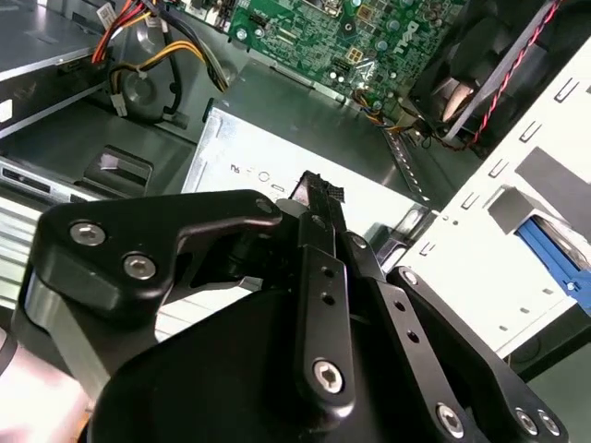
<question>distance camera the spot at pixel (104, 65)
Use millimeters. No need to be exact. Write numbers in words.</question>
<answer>three hundred two millimetres</answer>
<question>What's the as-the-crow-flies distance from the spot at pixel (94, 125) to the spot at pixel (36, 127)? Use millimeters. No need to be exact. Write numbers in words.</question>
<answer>forty-nine millimetres</answer>
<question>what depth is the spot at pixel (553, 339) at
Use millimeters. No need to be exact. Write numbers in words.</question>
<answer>one thousand seven hundred five millimetres</answer>
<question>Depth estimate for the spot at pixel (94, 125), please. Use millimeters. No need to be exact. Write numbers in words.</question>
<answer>three hundred ten millimetres</answer>
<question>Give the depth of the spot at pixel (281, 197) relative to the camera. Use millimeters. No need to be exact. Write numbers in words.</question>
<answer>two hundred twenty millimetres</answer>
